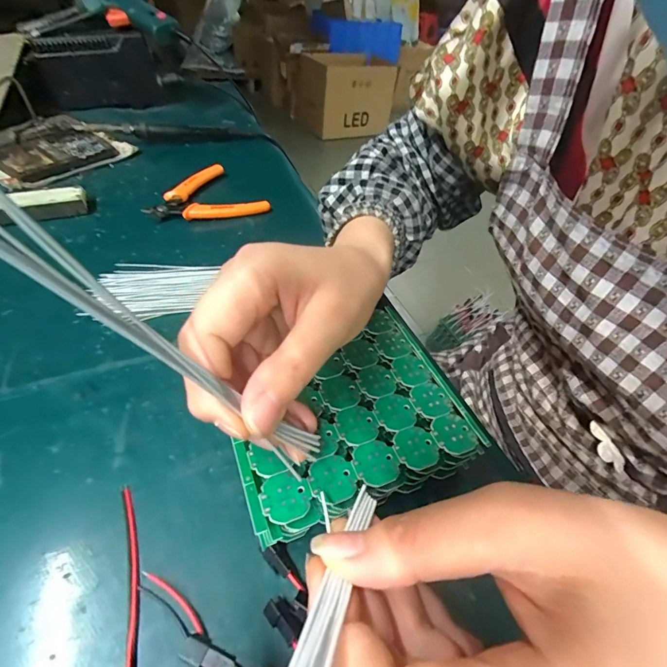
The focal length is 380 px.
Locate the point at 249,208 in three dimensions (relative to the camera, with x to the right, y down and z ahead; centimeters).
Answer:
(-8.8, -13.1, 40.2)

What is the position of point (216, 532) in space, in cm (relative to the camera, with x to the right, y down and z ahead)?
(-6.0, 10.2, 19.6)

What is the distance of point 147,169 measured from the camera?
459 millimetres

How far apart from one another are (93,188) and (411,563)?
47.6cm

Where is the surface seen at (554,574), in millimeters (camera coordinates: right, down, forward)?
(58, 63, 100)

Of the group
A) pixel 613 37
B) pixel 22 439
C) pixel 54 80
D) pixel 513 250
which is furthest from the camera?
pixel 54 80

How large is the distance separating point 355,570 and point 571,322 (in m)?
0.192

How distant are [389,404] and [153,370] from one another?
0.162 m

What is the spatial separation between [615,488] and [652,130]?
22.5 centimetres

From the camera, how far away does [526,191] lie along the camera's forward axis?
24.4 centimetres

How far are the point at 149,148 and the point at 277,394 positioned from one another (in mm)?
474

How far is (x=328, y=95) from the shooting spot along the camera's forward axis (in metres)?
2.148

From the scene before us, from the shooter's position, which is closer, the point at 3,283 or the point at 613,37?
the point at 613,37

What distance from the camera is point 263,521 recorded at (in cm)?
16.3

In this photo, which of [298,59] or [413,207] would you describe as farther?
[298,59]

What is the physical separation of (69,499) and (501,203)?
1.037 ft

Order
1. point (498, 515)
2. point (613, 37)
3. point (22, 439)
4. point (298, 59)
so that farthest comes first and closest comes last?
1. point (298, 59)
2. point (22, 439)
3. point (613, 37)
4. point (498, 515)

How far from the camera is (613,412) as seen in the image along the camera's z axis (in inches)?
9.09

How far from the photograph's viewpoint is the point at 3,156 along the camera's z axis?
419 mm

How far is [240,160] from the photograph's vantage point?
48.4 cm

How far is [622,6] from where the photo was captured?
0.182 m

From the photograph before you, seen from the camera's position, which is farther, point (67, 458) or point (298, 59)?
point (298, 59)

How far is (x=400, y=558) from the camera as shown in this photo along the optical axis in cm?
11.0
